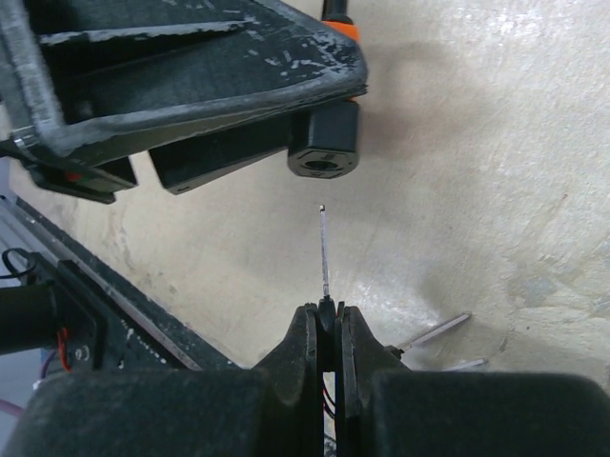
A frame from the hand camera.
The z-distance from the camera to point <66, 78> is 10.5 cm.
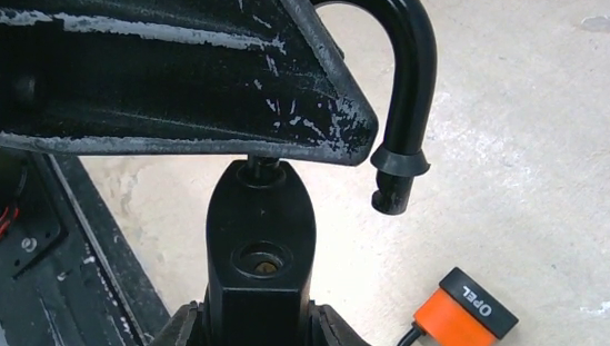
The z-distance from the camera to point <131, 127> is 9.4 cm.
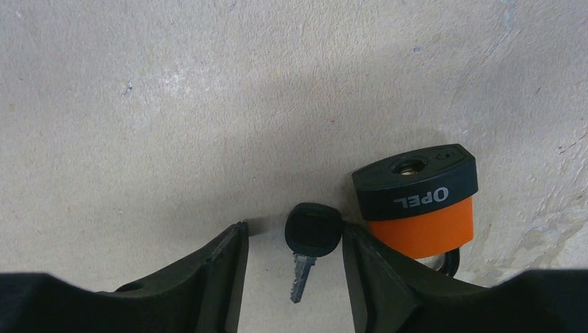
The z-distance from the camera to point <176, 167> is 14.4 cm.
